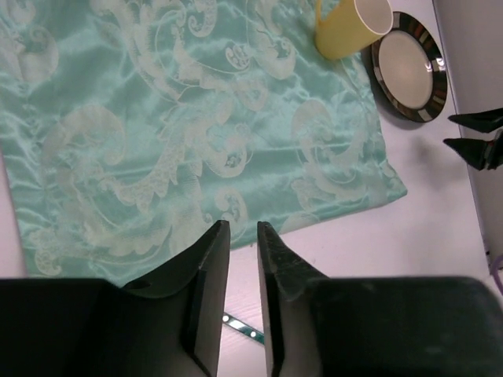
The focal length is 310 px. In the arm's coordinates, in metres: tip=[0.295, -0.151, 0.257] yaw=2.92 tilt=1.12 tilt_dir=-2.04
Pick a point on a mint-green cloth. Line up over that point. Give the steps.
Mint-green cloth: pixel (161, 118)
Where the gripper would land: (157, 238)
Gap right in the image: about -0.004 m
Gap up in the image: about 0.148 m
Image right, in the arm's axes = (cos(yaw), sin(yaw)) = (cos(2.92), sin(2.92)) = (-0.976, 0.220)
Image up, in the arm's axes = (-sin(yaw), cos(yaw)) = (-0.220, -0.976)
Move = gap right * image right + gap up * image up = -0.004 * (-0.976, 0.220) + 0.148 * (-0.220, -0.976) = (-0.029, -0.145) m
Target = tip + move = (0.295, -0.151) + (-0.029, -0.145) = (0.266, -0.296) m
Length of the move = sqrt((-0.029)^2 + (-0.145)^2) = 0.148 m
Lined up already (within 0.02 m)? 0.148 >= 0.02, so no
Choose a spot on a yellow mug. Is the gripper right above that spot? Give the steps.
Yellow mug: pixel (355, 23)
Where the gripper would land: (157, 238)
Gap right in the image: about 0.244 m
Gap up in the image: about 0.303 m
Image right, in the arm's axes = (cos(yaw), sin(yaw)) = (cos(2.92), sin(2.92)) = (-0.976, 0.220)
Image up, in the arm's axes = (-sin(yaw), cos(yaw)) = (-0.220, -0.976)
Move = gap right * image right + gap up * image up = 0.244 * (-0.976, 0.220) + 0.303 * (-0.220, -0.976) = (-0.305, -0.242) m
Target = tip + move = (0.295, -0.151) + (-0.305, -0.242) = (-0.010, -0.393) m
Length of the move = sqrt((-0.305)^2 + (-0.242)^2) = 0.389 m
Lined up (within 0.02 m)? 0.389 >= 0.02, so no
